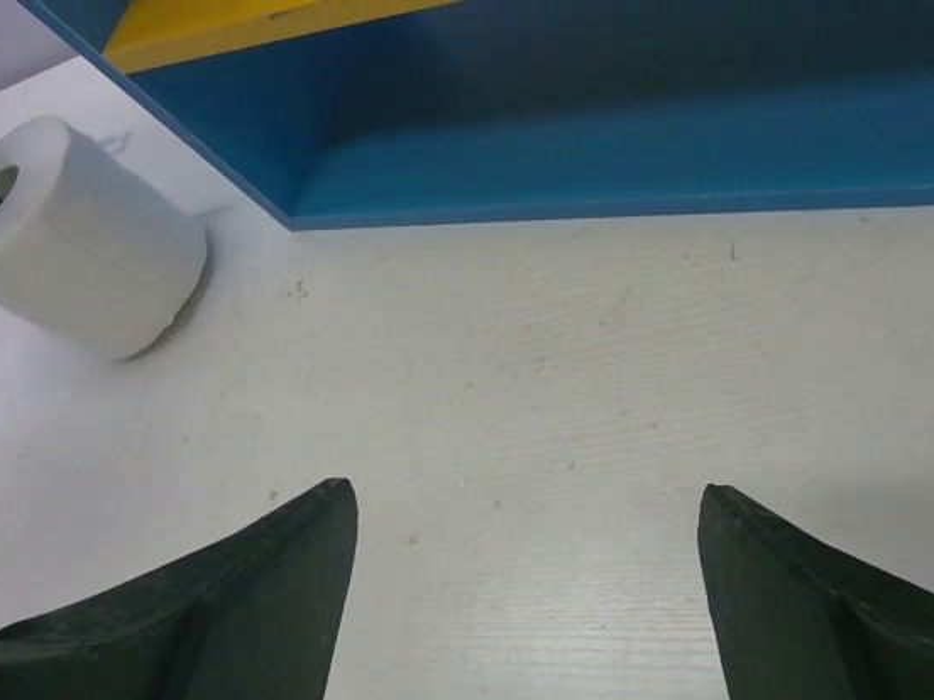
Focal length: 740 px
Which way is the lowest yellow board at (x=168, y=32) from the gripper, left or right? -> I'm going with left.
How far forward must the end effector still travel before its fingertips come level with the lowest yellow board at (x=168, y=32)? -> The lowest yellow board at (x=168, y=32) is 25.1 centimeters ahead.
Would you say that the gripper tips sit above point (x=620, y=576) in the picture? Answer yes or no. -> Yes.
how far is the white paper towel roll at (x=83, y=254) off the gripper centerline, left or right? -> 25.5 centimeters to the left, approximately.
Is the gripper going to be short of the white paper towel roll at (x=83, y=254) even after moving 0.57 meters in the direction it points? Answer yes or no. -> no
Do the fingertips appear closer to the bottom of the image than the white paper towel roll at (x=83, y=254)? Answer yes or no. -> Yes.
